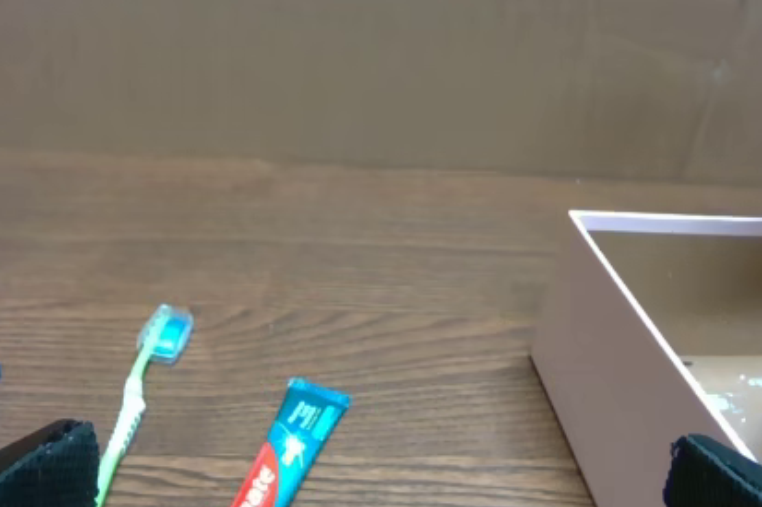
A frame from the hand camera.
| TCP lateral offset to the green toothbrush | 0.128 m left |
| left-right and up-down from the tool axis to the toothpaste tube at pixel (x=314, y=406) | 0.034 m left, then 0.142 m down |
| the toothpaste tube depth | 0.315 m |
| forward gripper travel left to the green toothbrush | 0.229 m |
